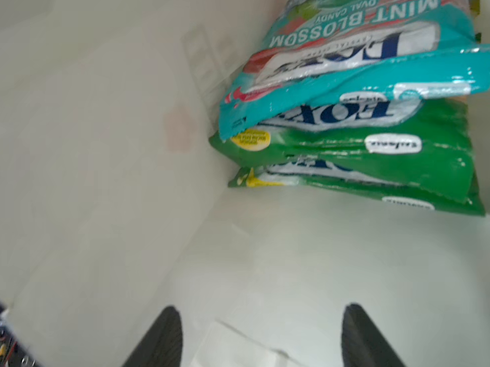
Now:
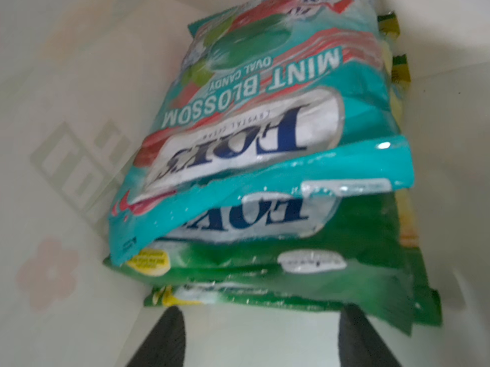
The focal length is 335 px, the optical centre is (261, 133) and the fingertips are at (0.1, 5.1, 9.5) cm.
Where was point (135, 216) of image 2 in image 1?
[247, 102]
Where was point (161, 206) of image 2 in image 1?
[273, 94]
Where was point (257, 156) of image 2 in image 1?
[362, 60]
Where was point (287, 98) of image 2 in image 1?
[389, 28]
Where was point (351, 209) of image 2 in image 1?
[430, 111]
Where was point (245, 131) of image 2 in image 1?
[349, 48]
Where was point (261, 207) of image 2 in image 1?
[351, 109]
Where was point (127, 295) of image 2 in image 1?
[217, 174]
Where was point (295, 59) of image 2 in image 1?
[398, 2]
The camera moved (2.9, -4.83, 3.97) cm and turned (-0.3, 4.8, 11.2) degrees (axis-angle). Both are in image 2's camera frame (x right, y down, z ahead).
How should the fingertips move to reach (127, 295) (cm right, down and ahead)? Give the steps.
In image 1: (217, 174)
Lens distortion: small
Without the rotation = (217, 174) rotated by (0.3, -4.8, -11.2) degrees = (197, 183)
Shift in y = 183 - 295 = -112 px
Pixels from centre = 183 - 133 = 50 px
Depth = (focal length * move down - pixels from centre * move ahead) / shift = (335 * (-4.83) - 50 * 3.97) / (-112) = (-1618.05 - 198.5) / (-112) = -1816.55 / (-112) = 16.2 cm
Right of the camera: about -6.5 cm
Down from the camera: about 7.3 cm
From the fingertips = (right, down, depth) - fingertips = (-6.5, 7.3, 16.2) - (0.1, 5.1, 9.5) = (-6.6, 2.2, 6.7) cm
Would the fingertips close on that exact spot? no
